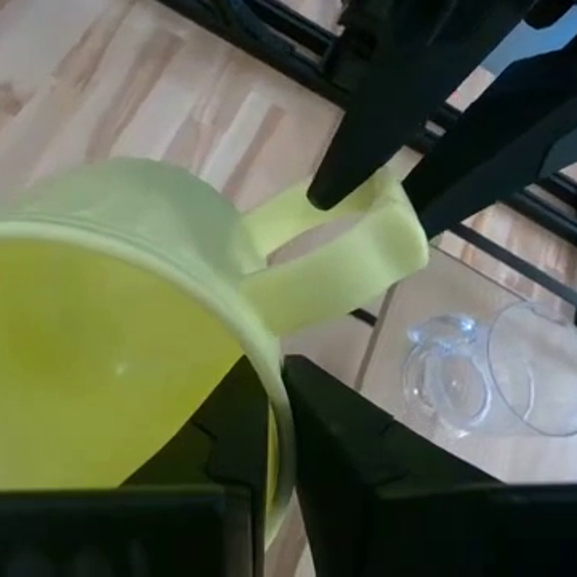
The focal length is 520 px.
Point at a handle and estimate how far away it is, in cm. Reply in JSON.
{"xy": [305, 290], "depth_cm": 10.4}
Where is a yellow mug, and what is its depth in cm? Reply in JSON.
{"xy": [23, 345], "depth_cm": 15.0}
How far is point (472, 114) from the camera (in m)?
0.128
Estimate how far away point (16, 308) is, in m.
0.146
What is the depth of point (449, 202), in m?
0.110
